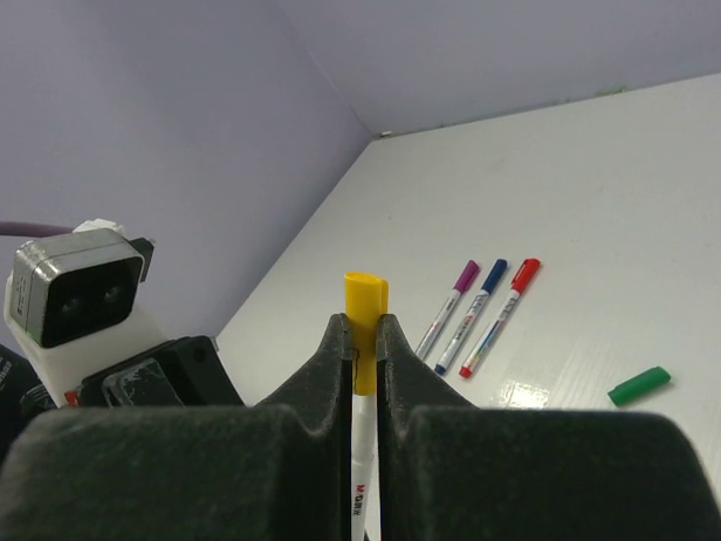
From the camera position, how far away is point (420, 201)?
2.237 ft

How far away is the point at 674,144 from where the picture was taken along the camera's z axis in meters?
0.457

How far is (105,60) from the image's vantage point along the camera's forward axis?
0.686 m

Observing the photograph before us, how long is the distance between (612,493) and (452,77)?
801mm

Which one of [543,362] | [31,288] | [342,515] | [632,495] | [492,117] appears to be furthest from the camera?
[492,117]

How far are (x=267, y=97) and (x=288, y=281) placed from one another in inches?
13.58

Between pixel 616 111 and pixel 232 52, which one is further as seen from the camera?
pixel 232 52

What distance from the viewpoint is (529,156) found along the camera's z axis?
0.594m

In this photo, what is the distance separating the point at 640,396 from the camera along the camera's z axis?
1.054ft

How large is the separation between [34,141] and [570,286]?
2.349ft

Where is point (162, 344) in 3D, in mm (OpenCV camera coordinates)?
(-92, 35, 215)

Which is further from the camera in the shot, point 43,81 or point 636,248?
point 43,81

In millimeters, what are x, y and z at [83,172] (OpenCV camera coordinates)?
(-411, -145, 684)

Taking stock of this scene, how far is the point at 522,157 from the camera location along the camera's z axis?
601 millimetres

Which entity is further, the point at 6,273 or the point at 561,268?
the point at 6,273

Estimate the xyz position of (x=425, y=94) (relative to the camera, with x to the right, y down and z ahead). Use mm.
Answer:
(115, -311, 810)

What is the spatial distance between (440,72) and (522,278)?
451mm

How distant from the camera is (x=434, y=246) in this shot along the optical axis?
1.924 feet

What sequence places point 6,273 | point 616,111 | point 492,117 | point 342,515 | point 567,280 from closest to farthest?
point 342,515, point 567,280, point 616,111, point 6,273, point 492,117

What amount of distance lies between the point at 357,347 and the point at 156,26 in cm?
78.5

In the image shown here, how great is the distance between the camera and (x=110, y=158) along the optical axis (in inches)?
27.70

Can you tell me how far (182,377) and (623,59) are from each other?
632 millimetres

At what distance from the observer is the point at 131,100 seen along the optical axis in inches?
28.07
